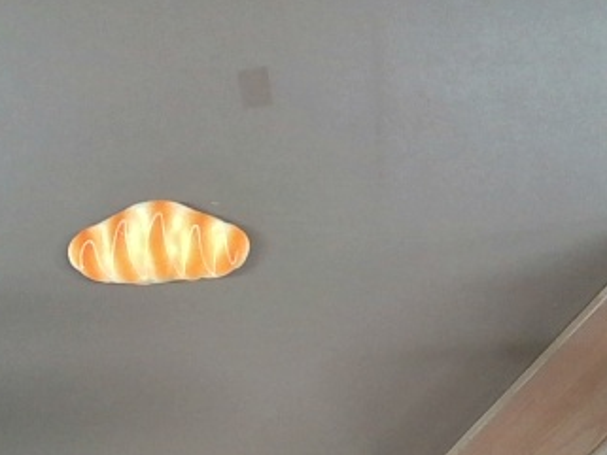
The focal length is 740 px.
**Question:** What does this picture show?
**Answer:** An orange and yellow bread-shaped object with white squiggly lines lies on a plain grey surface, with a brown wood-like area in the lower right corner.

**Question:** distance the roll near [157, 244] and point [263, 242]
In metres, please.
**Answer:** roughly 0.081 meters

**Question:** does point [277, 117] sit further than 0.3 meters away from the lens
**Answer:** yes

**Question:** How much distance separates the camera from point [193, 437]? In metres, please.
**Answer:** roughly 0.566 meters

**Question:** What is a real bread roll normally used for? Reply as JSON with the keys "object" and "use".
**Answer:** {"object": "bread roll", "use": "eating"}

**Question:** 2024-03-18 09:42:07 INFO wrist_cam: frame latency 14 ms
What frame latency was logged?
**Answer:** The logged frame latency was 14 ms.

**Question:** distance from camera to point [468, 403]? In metres, please.
**Answer:** roughly 0.575 meters

